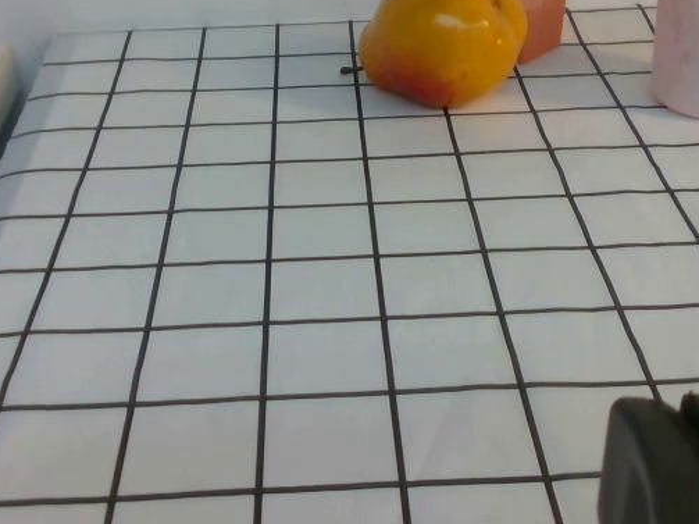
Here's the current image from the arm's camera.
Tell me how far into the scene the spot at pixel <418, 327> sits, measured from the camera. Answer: Roughly 13.8 inches from the viewpoint.
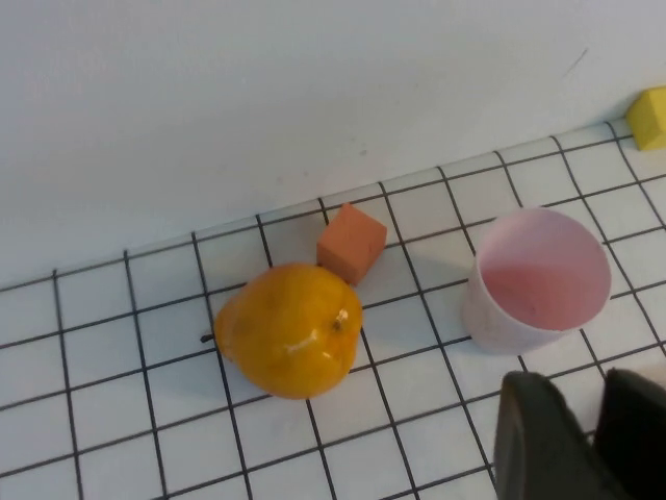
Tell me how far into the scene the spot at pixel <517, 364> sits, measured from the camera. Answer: Roughly 17.9 inches from the viewpoint.
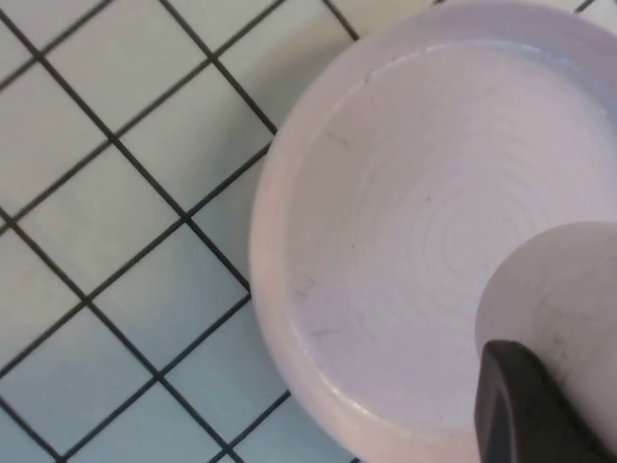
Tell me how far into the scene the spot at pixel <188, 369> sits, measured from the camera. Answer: Roughly 10.0 inches from the viewpoint.
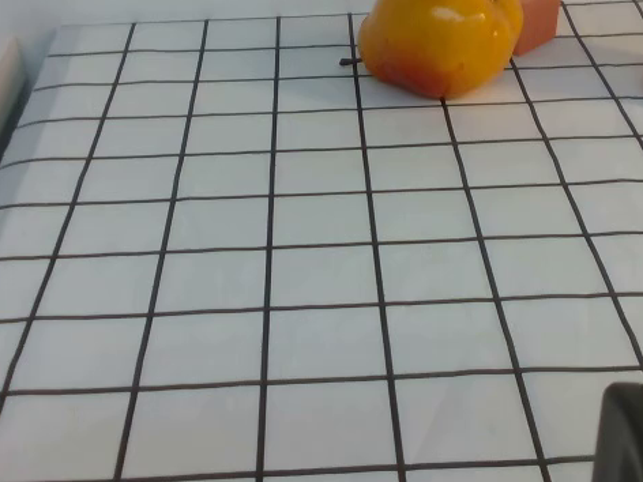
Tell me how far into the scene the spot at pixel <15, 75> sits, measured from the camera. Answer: Roughly 21.5 inches from the viewpoint.
